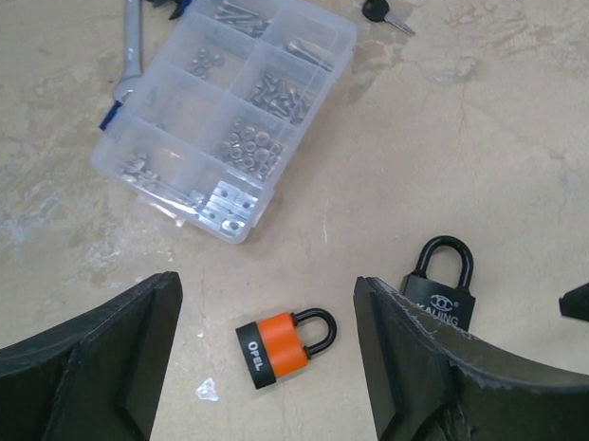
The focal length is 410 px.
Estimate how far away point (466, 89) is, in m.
0.356
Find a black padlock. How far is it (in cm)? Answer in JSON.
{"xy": [448, 303], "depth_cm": 29.2}
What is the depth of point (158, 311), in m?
0.124
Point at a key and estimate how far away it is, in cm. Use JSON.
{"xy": [377, 13], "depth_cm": 36.9}
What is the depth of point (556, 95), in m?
0.353
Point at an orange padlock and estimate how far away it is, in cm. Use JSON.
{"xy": [277, 355], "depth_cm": 29.1}
